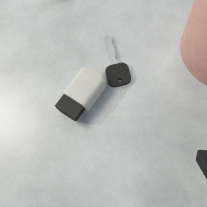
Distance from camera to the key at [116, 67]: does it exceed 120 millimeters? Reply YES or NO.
YES
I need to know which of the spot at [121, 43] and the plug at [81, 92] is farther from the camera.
the spot at [121, 43]
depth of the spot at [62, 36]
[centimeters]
24.4 centimeters
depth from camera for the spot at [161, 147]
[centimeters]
19.8 centimeters
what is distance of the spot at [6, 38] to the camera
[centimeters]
24.9 centimeters
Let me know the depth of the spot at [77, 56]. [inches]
9.2 inches
